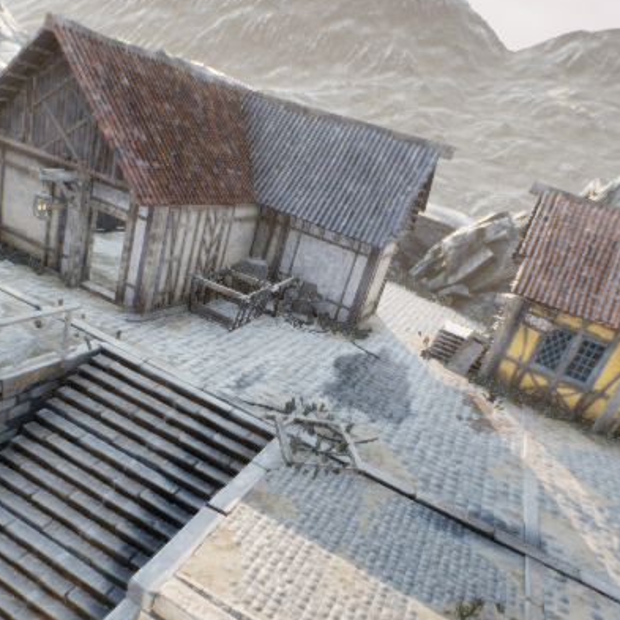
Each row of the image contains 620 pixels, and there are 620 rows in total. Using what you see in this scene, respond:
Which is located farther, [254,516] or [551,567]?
[551,567]

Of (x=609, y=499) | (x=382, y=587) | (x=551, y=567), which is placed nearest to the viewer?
(x=382, y=587)

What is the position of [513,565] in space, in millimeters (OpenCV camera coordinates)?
(3321, 4200, 8124)

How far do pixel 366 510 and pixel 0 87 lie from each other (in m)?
12.5

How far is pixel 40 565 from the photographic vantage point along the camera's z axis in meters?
8.07

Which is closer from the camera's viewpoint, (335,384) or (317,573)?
(317,573)

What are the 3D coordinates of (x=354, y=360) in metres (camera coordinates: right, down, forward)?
(1.23, 1.46, 14.21)

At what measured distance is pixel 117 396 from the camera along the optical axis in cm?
1011

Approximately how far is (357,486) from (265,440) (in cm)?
194

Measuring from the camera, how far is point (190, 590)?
5.87 m

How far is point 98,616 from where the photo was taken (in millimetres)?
7572

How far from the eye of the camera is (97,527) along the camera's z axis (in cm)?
849

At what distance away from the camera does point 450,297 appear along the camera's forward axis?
2372cm

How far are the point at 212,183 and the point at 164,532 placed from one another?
29.8 feet

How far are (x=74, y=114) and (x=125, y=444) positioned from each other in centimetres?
785

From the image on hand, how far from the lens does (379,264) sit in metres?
16.5

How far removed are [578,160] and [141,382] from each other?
81711mm

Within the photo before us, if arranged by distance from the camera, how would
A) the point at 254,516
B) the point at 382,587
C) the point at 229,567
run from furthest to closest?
the point at 254,516 > the point at 382,587 > the point at 229,567

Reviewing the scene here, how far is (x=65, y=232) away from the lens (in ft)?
43.2

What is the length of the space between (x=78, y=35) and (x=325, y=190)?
7509 millimetres

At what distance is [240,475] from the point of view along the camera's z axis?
26.8 feet

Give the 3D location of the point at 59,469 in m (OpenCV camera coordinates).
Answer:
(-4.67, 2.98, 9.04)

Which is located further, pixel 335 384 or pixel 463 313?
pixel 463 313
